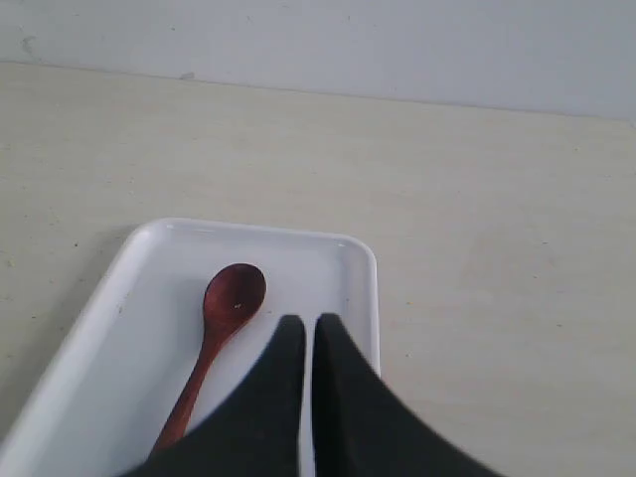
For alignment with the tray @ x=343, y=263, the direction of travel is right.
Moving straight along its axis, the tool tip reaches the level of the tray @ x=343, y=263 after 10.0 inches.
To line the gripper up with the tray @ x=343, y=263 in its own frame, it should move 1.0 inches to the right and 4.0 inches down.
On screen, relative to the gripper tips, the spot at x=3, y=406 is lower.
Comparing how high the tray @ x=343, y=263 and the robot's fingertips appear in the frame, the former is higher.
